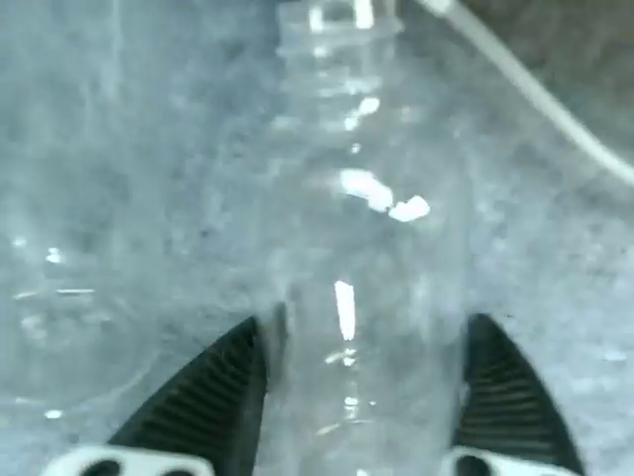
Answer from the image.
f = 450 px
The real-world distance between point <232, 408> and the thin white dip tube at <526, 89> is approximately 9 cm.
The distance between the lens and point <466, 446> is 8 cm.
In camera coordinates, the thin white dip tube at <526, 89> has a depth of 9 cm.
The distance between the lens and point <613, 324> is 11 cm.
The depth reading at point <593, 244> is 10 cm.
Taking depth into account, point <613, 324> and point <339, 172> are 8 cm apart.
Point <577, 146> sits 9 cm from the camera.
